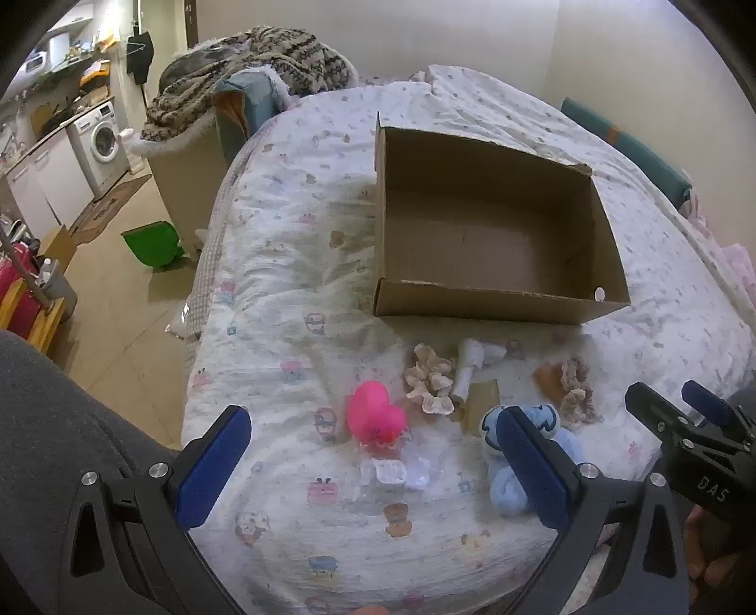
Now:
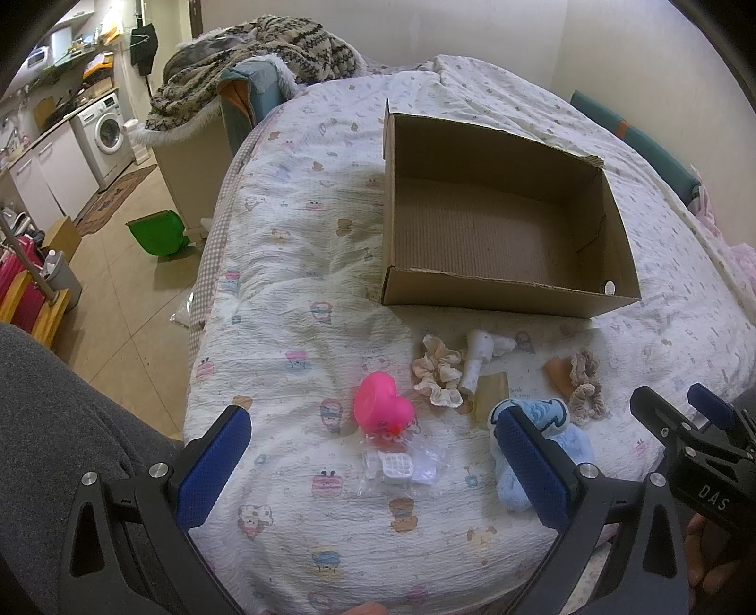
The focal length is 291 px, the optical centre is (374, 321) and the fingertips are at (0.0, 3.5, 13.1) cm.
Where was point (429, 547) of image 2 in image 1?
[424, 552]
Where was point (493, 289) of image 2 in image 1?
[484, 298]
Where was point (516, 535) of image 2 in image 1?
[509, 539]
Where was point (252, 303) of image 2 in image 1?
[247, 314]
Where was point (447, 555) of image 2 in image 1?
[442, 560]
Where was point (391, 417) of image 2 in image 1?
[385, 425]
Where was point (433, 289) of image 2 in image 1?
[424, 300]
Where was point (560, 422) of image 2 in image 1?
[550, 426]
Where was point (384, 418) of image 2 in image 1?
[377, 426]
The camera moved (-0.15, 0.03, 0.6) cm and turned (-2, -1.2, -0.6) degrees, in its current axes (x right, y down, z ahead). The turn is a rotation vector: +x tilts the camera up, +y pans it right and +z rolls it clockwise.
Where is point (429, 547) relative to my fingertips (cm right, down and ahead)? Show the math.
In image 1: (424, 552)
Lens distortion: too large to triangulate
Estimated depth ≈ 15.6 cm
Right of the camera ≈ 3.9 cm
Down from the camera ≈ 15.8 cm
From the fingertips = (right, down, depth) − fingertips = (3.9, 15.8, 15.6) − (0.0, 3.5, 13.1) = (3.9, 12.3, 2.5) cm
Between the fingers? no
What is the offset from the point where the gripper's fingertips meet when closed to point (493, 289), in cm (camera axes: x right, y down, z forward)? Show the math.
In image 1: (484, 298)
Lens distortion: small
Without the rotation = (484, 298) rotated by (2, 1.2, 0.6) degrees = (492, 289)
Parallax in x = 492 − 493 = -1 px, too small to triangulate
Estimated depth ≈ 22.6 cm
Right of the camera ≈ 9.9 cm
Down from the camera ≈ -2.7 cm
From the fingertips = (right, down, depth) − fingertips = (9.9, -2.7, 22.6) − (0.0, 3.5, 13.1) = (9.9, -6.2, 9.5) cm
Between the fingers? no
